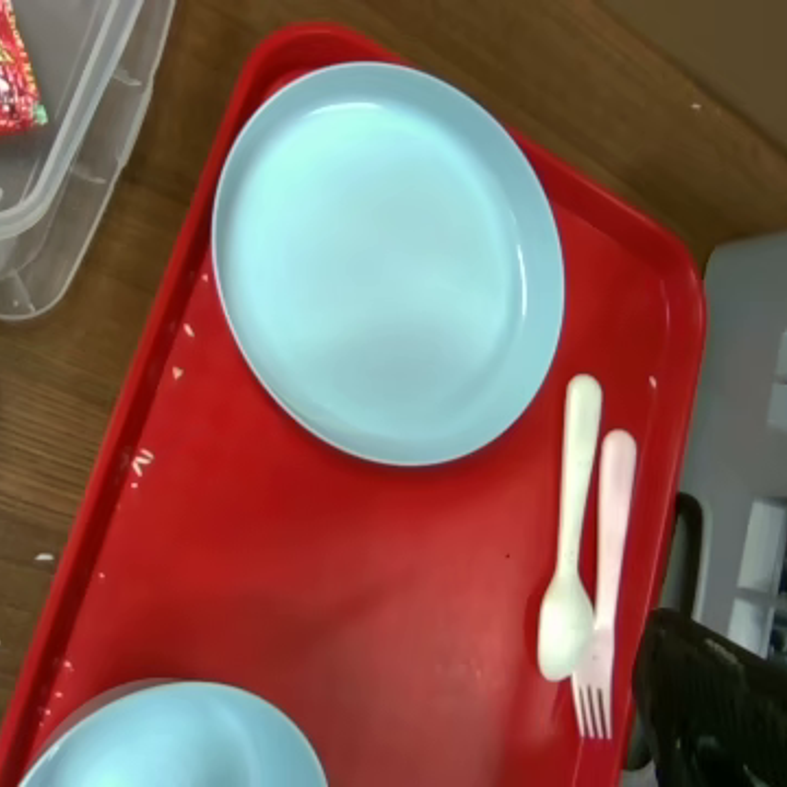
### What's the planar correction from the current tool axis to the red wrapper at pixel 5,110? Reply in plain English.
To center the red wrapper at pixel 5,110 on the tool axis, the gripper moves 10.6 cm to the left and 5.3 cm up.

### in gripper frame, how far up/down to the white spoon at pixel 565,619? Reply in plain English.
For the arm to point straight at the white spoon at pixel 565,619, its up/down shift in the gripper's own frame is 18.7 cm down.

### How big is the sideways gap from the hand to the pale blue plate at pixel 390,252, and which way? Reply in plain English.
The sideways correction needed to align the end effector with the pale blue plate at pixel 390,252 is 4.5 cm to the right.

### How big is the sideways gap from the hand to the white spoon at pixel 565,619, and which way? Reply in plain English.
The sideways correction needed to align the end effector with the white spoon at pixel 565,619 is 13.7 cm to the right.

